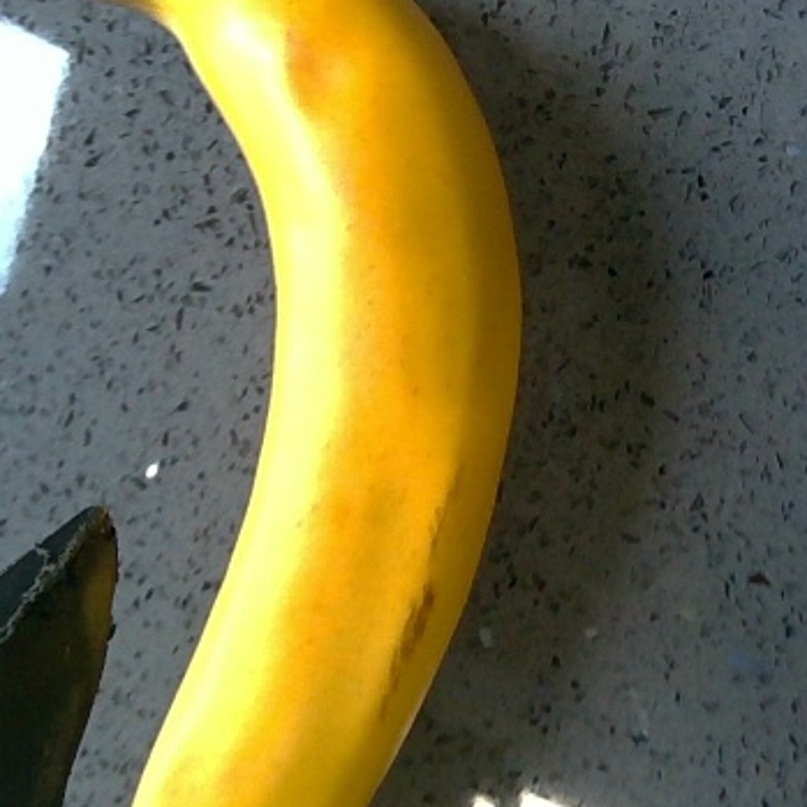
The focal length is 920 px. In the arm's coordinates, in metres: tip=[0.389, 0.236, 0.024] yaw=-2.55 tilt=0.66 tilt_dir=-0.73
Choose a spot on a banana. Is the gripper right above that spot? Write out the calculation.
Banana: at (343, 95)
Going straight down, the gripper lands at: (531, 500)
Gap right in the picture ≈ -0.024 m
Gap up in the picture ≈ 0.058 m
Picture right, in the arm's axes = (cos(yaw), sin(yaw)) = (cos(-2.55), sin(-2.55)) = (-0.830, -0.558)
Picture up, in the arm's axes = (-sin(yaw), cos(yaw)) = (0.558, -0.830)
Move = gap right * picture right + gap up * picture up = -0.024 * (-0.830, -0.558) + 0.058 * (0.558, -0.830) = (0.052, -0.035) m
Target = tip + move = (0.389, 0.236) + (0.052, -0.035) = (0.441, 0.201) m
Length of the move = sqrt(0.052^2 + (-0.035)^2) = 0.063 m
Lined up (within 0.02 m)? 0.063 >= 0.02, so no
